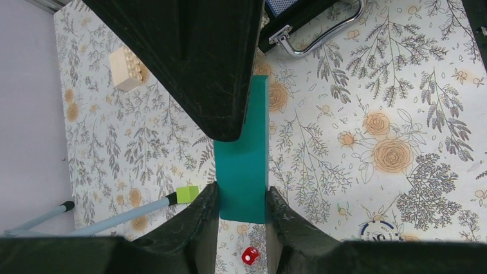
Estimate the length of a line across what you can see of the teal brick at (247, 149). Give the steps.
Actual span ≈ 2.5 cm
Endpoints: (214, 149), (267, 149)
Span in the image = 267 - 214 = 53 px
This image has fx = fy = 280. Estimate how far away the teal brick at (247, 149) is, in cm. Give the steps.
Distance from the camera = focal length · actual span / span in the image = 280 · 2.5 / 53 = 13.2 cm
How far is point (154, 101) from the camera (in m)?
0.49
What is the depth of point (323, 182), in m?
0.36
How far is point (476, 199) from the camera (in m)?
0.29
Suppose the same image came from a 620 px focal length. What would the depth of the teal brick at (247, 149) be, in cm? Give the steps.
Distance from the camera = focal length · actual span / span in the image = 620 · 2.5 / 53 = 29.2 cm
